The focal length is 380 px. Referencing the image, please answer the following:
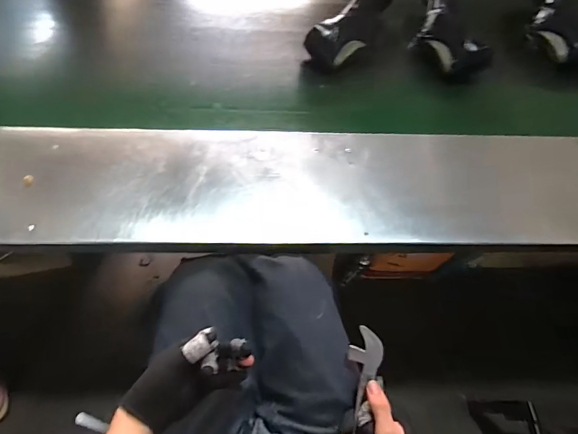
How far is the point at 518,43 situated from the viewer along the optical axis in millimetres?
994

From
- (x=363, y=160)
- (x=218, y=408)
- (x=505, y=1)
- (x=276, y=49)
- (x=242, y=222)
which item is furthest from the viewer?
(x=505, y=1)

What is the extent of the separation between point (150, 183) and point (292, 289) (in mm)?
289

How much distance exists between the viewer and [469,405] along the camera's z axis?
1278mm

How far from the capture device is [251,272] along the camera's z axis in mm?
597

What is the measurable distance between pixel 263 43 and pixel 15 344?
1110 millimetres

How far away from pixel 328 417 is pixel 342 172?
0.377m

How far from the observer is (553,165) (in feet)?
2.867

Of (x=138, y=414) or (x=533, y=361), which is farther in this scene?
(x=533, y=361)

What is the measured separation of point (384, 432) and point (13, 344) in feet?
3.630

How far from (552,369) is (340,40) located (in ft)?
3.284

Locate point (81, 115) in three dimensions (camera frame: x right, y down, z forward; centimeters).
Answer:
(-70.1, -34.1, 118.7)

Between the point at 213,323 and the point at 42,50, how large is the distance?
1.658 m

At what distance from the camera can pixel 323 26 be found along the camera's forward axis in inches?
31.17

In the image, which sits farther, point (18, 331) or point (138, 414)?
point (18, 331)

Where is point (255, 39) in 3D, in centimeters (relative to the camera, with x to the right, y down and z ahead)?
(-8.1, -41.4, 85.7)

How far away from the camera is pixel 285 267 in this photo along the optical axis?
0.588 m

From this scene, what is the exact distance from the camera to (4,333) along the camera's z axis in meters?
1.076

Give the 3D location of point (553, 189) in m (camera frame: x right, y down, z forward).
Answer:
(0.544, -0.064, 0.881)

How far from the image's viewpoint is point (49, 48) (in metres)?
1.554

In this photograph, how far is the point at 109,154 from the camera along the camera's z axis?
62.3 cm

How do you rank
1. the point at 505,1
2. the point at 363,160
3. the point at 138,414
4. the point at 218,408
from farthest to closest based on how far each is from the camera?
1. the point at 505,1
2. the point at 363,160
3. the point at 218,408
4. the point at 138,414

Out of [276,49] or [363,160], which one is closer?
[363,160]
